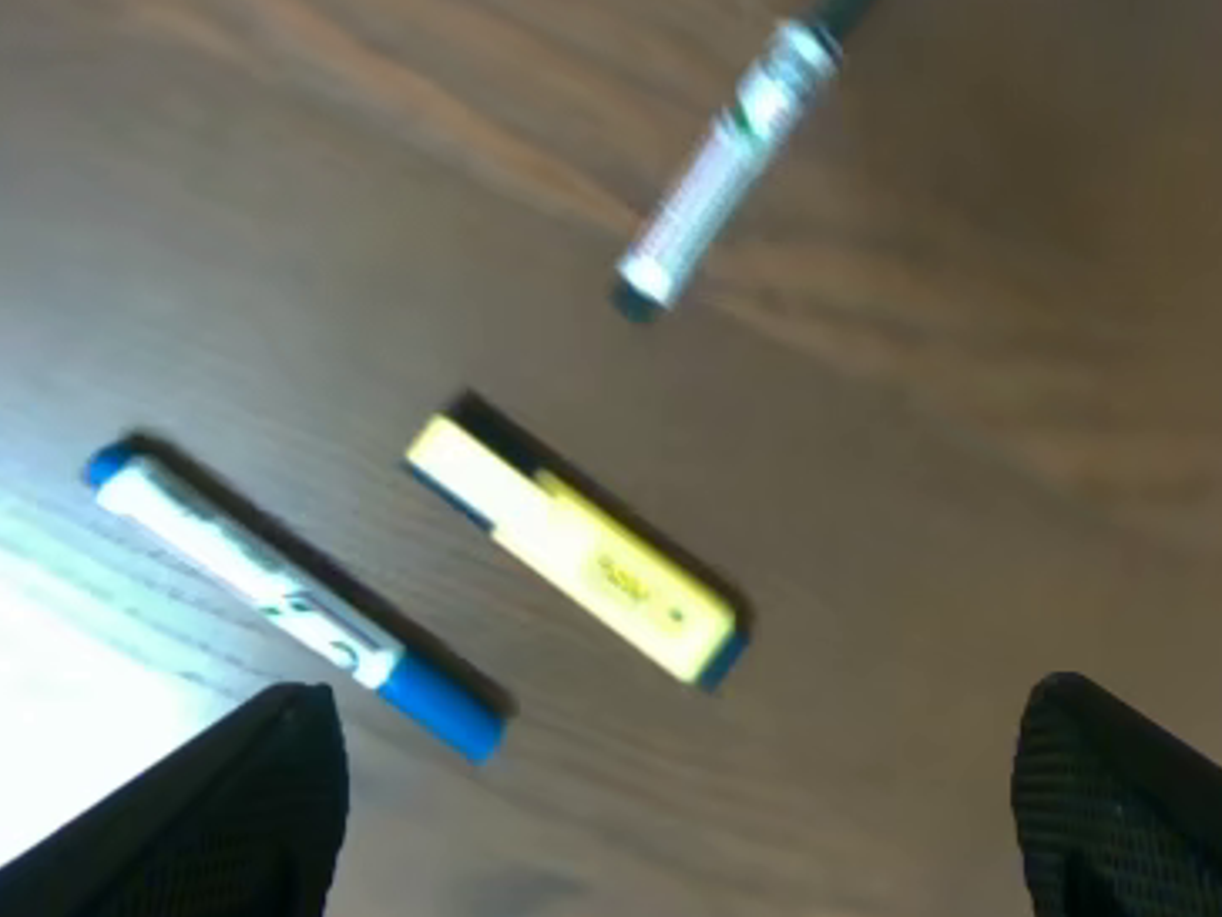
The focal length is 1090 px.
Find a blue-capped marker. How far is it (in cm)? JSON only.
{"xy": [139, 492], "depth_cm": 29.6}
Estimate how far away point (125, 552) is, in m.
0.310
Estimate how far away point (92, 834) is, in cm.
6.6
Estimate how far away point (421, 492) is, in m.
0.325
